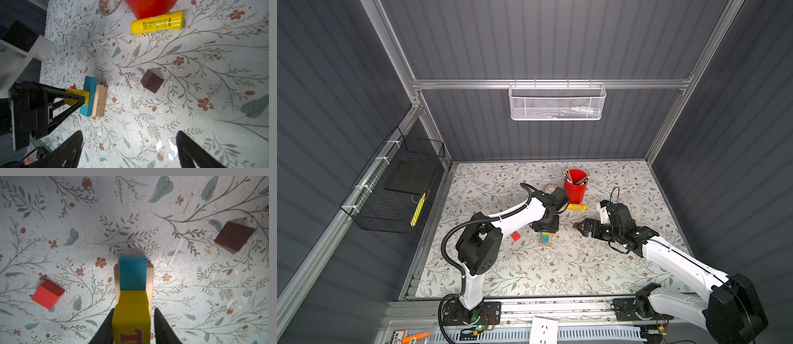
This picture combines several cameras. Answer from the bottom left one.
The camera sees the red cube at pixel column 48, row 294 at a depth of 5.5 in.
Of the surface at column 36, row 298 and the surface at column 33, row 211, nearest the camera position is the surface at column 33, row 211.
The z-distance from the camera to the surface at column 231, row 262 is 5.8 in.
